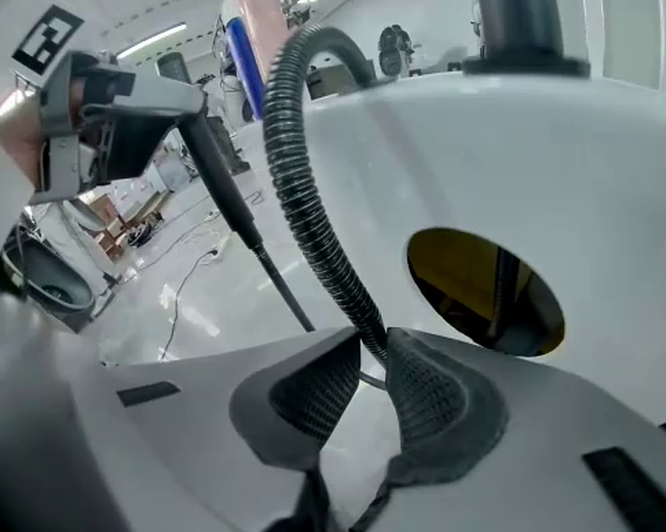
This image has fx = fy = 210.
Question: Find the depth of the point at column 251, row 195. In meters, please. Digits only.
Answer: 1.844

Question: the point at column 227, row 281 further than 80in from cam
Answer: No.

